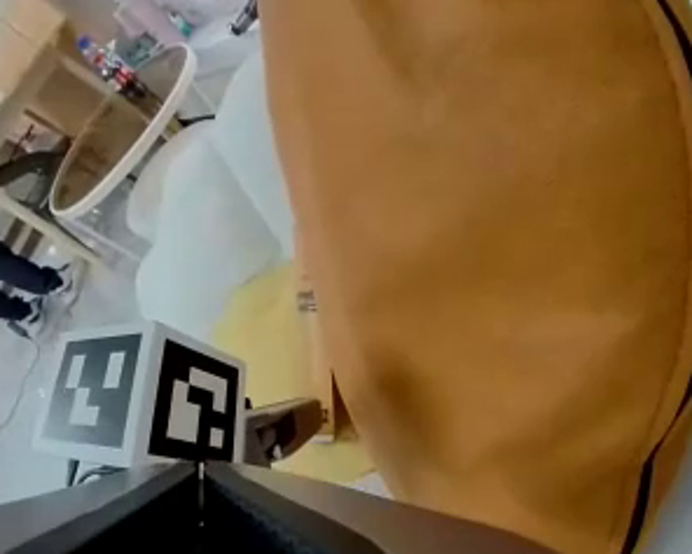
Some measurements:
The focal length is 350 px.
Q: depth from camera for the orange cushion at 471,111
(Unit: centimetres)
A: Its depth is about 11.1 cm.
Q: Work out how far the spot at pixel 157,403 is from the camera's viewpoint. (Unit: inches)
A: About 4.9 in.
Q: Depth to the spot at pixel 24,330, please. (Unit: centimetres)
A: Roughly 132.3 cm.
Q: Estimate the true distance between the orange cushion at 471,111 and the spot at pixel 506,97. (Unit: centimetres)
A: About 1.2 cm.
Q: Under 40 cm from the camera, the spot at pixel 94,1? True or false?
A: False.
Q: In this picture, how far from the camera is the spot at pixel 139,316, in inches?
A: I'd estimate 41.8 in.
